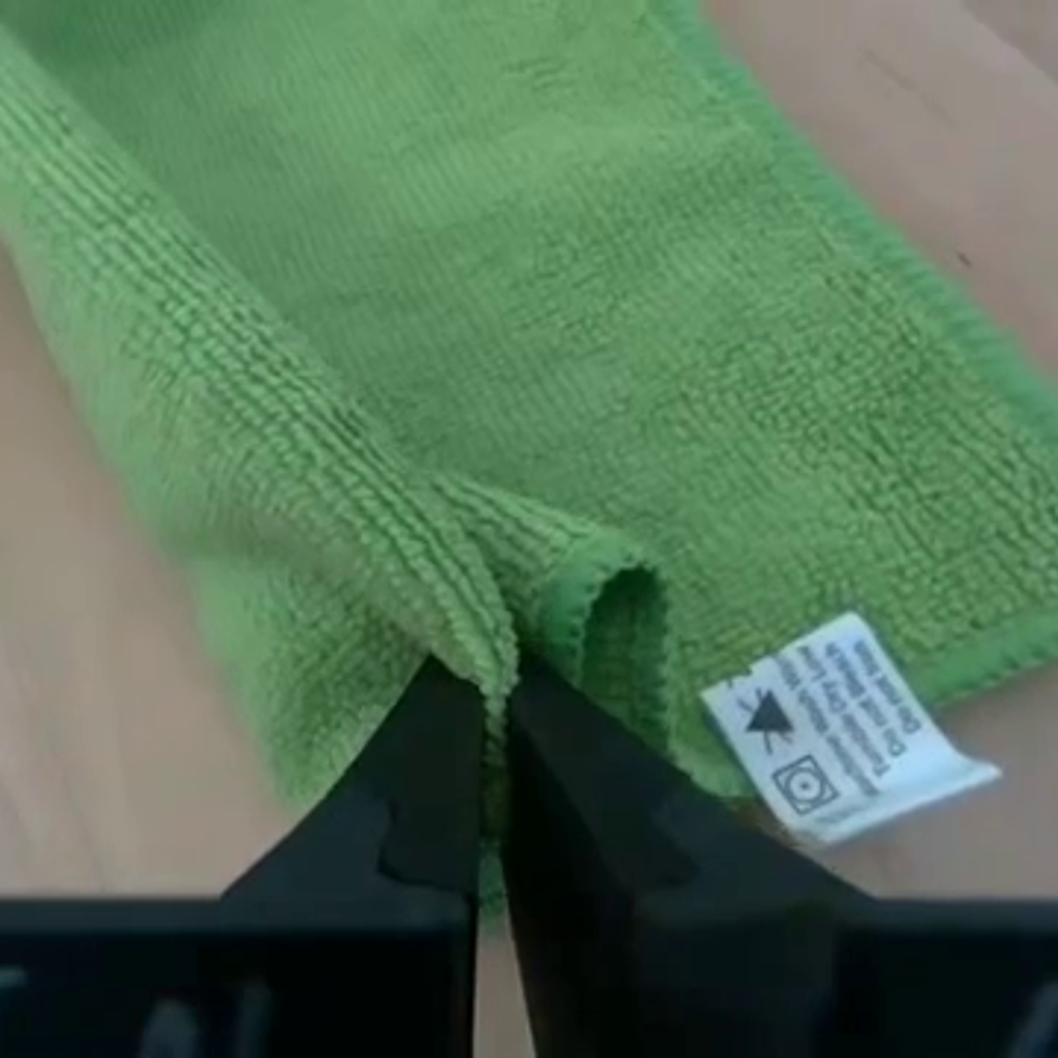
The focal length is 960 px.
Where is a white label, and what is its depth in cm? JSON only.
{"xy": [836, 733], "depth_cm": 11.4}
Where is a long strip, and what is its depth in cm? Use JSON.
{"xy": [439, 265], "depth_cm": 16.1}
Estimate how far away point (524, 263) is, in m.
0.16
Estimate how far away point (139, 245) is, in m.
0.13
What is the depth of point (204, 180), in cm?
18.1
